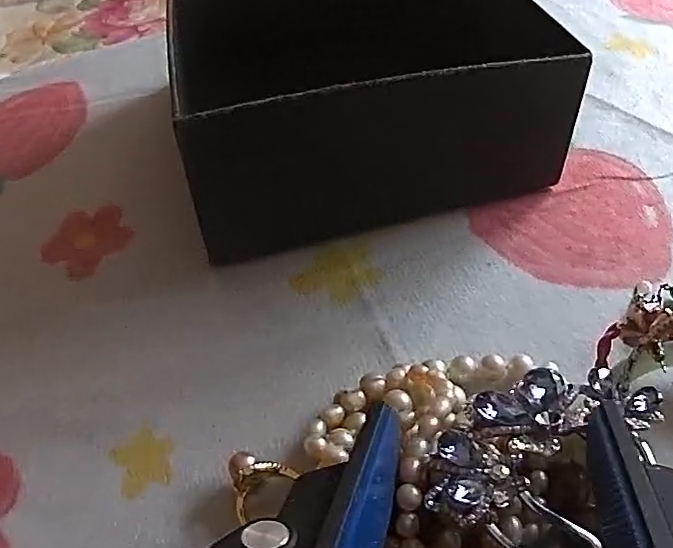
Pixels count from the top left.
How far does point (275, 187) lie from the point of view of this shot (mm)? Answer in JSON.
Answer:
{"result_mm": 177}
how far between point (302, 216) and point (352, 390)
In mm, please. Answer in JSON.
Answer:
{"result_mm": 59}
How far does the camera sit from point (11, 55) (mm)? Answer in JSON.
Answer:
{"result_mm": 906}
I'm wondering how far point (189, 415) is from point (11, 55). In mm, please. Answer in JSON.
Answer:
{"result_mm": 999}
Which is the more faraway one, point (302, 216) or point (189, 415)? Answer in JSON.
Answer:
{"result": "point (302, 216)"}
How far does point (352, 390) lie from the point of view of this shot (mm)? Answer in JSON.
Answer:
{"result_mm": 155}
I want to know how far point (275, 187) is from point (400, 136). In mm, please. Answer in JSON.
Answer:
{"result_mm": 39}
